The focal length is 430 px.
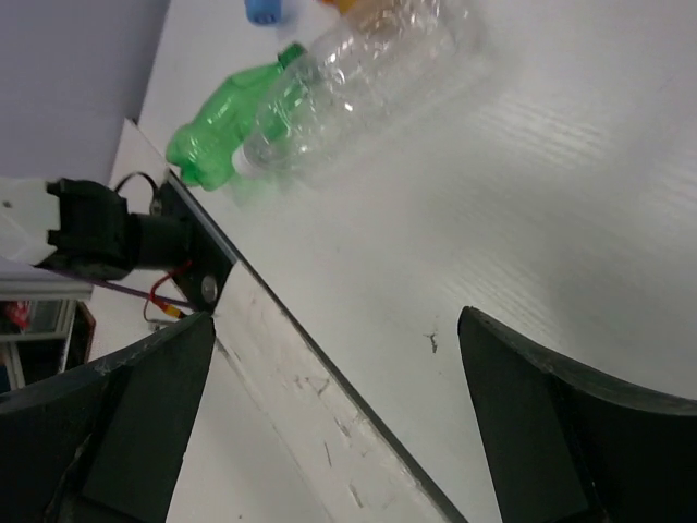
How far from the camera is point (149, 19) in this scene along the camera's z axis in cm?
60.9

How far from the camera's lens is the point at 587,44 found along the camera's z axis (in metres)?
0.221

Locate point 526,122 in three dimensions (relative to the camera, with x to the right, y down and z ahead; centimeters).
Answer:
(9.9, -8.0, 24.1)

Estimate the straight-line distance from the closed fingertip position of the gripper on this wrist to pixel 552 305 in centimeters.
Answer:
13.5

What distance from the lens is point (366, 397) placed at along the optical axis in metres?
0.307

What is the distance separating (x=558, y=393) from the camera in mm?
81

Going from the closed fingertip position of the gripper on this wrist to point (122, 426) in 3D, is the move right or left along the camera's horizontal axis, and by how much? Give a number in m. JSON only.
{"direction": "left", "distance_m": 0.044}

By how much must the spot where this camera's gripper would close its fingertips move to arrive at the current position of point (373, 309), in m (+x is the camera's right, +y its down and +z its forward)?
(0.021, 0.013, 0.159)

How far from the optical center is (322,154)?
1.164 feet

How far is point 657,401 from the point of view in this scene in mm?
71

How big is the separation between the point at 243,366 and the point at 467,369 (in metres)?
0.311

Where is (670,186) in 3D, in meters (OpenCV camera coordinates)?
(0.146, -0.035, 0.194)

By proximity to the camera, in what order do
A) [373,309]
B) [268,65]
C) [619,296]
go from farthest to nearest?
[268,65] > [373,309] > [619,296]

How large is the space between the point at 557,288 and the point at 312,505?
0.827 feet

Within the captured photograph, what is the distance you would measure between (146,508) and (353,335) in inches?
8.79

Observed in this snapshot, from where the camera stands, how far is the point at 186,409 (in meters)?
0.127

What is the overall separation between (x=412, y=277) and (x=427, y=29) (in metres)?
0.167

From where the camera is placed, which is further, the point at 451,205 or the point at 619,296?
the point at 451,205

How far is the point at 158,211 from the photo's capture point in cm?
56.3

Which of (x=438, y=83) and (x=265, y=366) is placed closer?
(x=438, y=83)

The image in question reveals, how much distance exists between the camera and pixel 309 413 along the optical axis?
0.342m

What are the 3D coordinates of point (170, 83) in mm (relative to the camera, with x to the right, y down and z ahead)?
(-243, -244, 575)

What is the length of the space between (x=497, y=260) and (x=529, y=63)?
0.113 metres

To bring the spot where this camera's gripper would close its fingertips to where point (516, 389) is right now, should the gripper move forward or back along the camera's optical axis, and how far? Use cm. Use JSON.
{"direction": "back", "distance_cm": 4.9}

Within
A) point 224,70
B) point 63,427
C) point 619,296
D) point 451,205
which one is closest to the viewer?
point 63,427

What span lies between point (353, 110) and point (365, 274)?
0.127m

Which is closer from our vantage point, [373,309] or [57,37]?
[373,309]
